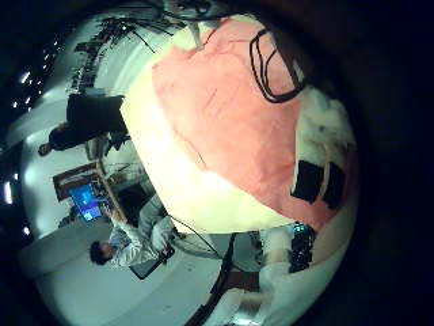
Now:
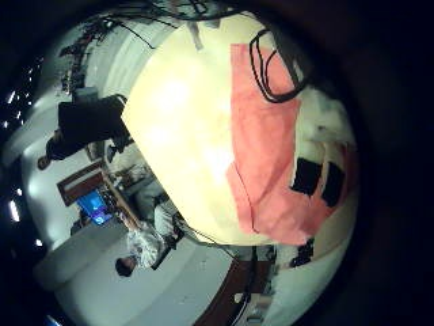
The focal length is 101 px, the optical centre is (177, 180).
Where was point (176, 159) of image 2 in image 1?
[157, 139]
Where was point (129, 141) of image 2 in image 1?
[126, 138]
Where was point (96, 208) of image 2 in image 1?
[87, 203]
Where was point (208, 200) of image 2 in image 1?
[182, 176]
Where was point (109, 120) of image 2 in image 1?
[110, 115]
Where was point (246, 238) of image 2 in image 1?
[223, 222]
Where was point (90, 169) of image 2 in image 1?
[86, 168]
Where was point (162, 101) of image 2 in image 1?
[150, 94]
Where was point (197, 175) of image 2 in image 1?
[172, 152]
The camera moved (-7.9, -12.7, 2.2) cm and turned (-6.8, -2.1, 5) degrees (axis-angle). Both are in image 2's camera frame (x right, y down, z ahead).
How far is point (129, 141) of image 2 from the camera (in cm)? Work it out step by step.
In image 1: (126, 138)
Lens distortion: too large to triangulate
Depth: about 88.2 cm
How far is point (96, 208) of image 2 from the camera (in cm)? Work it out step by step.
In image 1: (87, 203)
Lens distortion: too large to triangulate
Depth: about 137.6 cm
